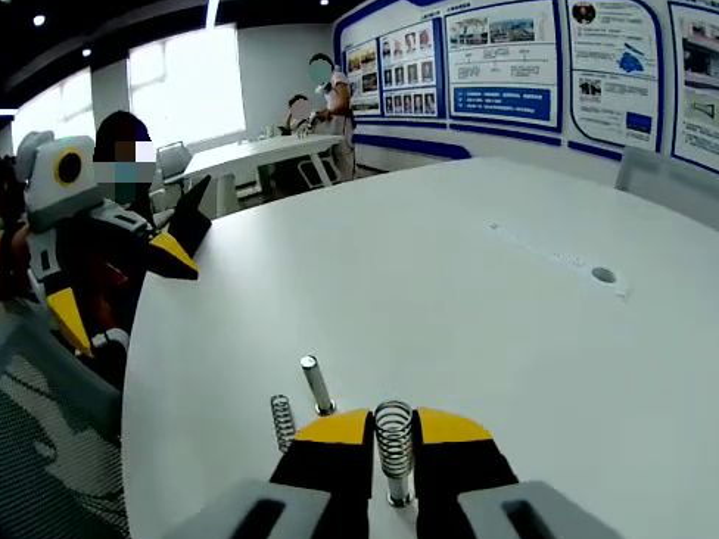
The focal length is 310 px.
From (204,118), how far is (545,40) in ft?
13.982

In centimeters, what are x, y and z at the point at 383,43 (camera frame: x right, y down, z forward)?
(21.2, -271.9, 301.4)

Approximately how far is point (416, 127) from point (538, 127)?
1548mm

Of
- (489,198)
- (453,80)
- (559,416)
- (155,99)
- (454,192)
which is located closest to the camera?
(559,416)

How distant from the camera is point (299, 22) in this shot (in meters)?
3.626

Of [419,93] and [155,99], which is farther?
[155,99]

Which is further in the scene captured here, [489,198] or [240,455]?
[489,198]

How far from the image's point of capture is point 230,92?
3716 millimetres

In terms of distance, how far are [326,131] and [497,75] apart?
1.565 meters

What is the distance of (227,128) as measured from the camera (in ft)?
12.962

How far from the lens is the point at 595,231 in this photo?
17.74 inches

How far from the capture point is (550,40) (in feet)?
4.647

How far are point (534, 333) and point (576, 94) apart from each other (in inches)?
84.19

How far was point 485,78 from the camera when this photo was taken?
2085mm

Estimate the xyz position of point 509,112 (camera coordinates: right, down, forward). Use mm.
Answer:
(1166, -1265, 2045)

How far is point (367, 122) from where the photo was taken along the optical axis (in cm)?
397.6

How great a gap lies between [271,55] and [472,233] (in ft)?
15.594

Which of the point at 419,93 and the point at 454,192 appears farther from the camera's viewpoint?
the point at 419,93

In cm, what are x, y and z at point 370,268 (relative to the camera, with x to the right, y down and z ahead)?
(1.5, -0.1, 42.6)

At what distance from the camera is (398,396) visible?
238 millimetres

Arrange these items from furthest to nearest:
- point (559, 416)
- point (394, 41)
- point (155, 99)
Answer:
point (155, 99), point (394, 41), point (559, 416)

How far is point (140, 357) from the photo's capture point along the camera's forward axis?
30.4cm

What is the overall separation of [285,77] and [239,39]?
3.276ft
